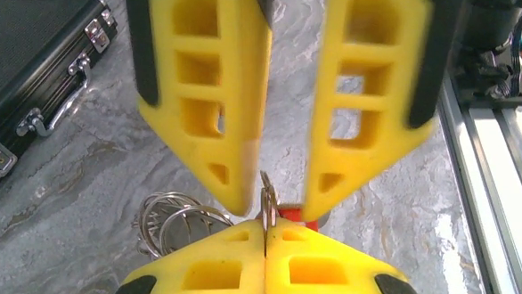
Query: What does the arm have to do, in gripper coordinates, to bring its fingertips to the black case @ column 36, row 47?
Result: You'd move 266 mm to the left, 40 mm down and 327 mm forward.
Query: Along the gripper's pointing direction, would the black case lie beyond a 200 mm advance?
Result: yes
